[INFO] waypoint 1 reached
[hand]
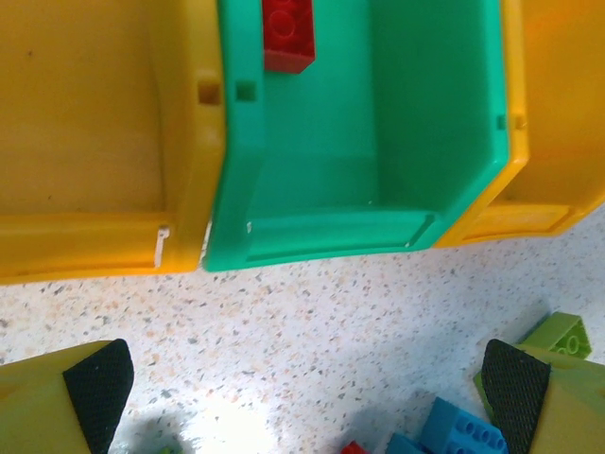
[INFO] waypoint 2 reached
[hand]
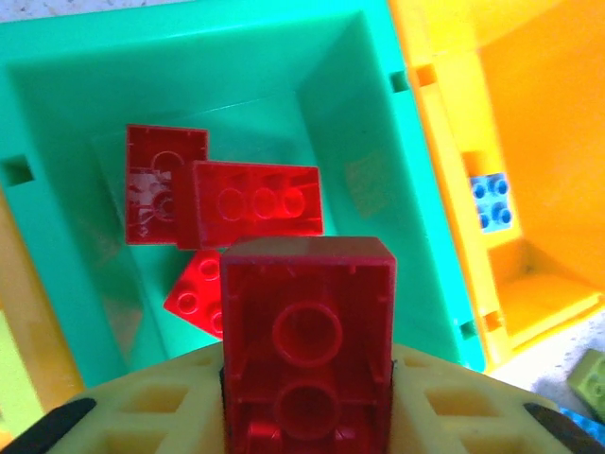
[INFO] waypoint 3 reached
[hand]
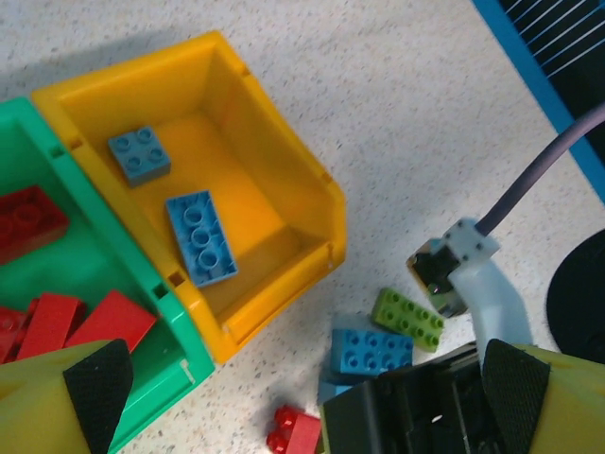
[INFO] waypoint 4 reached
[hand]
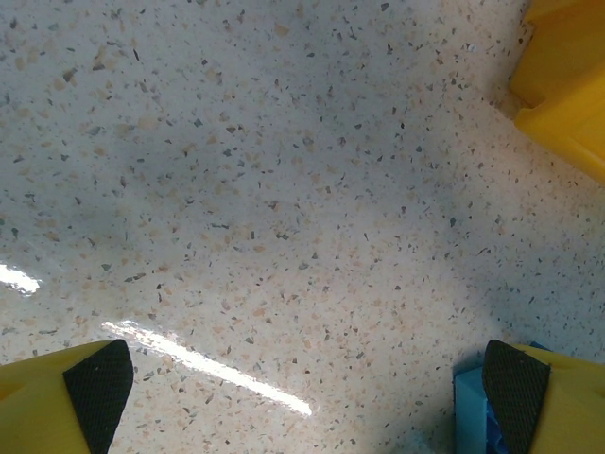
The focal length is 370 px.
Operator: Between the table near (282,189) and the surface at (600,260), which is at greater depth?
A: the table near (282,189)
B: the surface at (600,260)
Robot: B
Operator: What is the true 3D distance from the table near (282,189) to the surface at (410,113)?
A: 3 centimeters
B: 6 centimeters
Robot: B
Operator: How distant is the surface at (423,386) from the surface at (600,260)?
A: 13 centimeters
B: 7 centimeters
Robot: A
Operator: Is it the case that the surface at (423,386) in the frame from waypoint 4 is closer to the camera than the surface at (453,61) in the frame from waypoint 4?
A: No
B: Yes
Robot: A
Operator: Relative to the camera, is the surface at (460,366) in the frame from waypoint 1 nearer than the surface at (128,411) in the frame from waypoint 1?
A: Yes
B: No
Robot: B
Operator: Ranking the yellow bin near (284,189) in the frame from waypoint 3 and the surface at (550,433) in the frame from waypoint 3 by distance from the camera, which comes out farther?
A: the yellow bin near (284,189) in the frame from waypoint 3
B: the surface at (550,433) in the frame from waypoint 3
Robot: A
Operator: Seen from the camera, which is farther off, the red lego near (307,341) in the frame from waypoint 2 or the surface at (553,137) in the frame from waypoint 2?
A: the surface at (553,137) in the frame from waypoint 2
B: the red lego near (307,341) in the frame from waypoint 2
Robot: A
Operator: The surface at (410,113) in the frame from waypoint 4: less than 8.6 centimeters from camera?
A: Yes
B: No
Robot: B
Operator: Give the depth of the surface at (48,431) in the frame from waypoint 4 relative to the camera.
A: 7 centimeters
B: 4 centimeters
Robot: A
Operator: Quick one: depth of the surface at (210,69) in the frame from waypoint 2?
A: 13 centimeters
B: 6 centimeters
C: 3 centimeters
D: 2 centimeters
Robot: A
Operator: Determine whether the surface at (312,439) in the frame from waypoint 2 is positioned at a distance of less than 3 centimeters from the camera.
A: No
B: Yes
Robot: A
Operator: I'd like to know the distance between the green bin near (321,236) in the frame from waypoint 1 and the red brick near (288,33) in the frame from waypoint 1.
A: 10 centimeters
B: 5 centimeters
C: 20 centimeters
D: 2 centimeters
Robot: A
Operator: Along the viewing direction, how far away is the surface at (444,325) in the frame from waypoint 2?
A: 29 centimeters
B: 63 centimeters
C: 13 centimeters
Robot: C
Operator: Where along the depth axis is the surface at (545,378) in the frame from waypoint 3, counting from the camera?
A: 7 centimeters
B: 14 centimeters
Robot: A
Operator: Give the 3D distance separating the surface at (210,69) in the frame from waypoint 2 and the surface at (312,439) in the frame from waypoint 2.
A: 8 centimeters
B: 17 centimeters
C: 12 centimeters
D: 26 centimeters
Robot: C
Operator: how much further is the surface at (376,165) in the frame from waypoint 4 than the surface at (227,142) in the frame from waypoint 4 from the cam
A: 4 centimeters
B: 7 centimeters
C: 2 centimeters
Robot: C
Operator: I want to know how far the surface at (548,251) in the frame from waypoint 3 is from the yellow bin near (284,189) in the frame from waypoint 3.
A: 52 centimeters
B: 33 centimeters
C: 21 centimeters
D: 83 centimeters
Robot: B
